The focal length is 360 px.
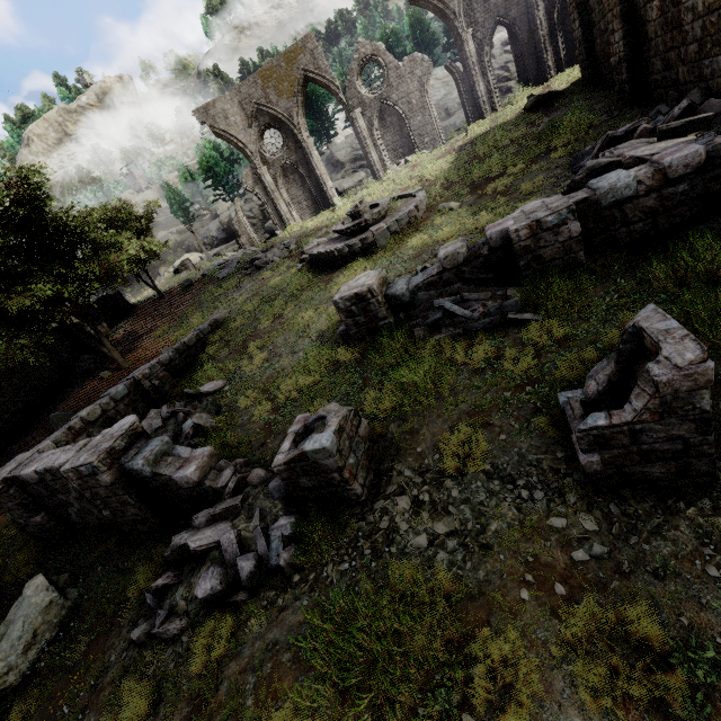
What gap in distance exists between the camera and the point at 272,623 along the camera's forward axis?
4945mm

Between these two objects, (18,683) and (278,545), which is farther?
(18,683)

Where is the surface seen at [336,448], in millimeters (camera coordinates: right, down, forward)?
(-385, 1405, 5727)

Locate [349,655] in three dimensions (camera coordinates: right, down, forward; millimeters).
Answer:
(-122, 3358, 4109)

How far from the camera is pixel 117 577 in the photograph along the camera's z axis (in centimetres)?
803

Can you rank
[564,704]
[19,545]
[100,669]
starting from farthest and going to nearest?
[19,545] > [100,669] > [564,704]

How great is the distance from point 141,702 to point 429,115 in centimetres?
2975

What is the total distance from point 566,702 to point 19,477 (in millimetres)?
12519

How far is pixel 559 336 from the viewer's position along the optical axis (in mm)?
6898

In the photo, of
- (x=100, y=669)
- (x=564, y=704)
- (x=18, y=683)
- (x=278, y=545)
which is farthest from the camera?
(x=18, y=683)

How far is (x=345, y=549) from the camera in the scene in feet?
18.2

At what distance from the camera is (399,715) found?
3.48 meters

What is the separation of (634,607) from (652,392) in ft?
7.32

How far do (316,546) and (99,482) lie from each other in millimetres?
5327

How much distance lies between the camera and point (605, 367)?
5.27 meters

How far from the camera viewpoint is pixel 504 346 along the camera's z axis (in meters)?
7.59

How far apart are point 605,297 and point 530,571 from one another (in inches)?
218

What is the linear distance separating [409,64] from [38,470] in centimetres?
2821

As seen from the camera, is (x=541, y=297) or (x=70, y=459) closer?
(x=541, y=297)

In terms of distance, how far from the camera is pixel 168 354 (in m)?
15.3

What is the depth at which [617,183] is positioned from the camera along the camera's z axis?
7.23m

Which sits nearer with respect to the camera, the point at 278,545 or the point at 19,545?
the point at 278,545

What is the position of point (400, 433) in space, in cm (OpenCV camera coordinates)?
(78, 141, 702)
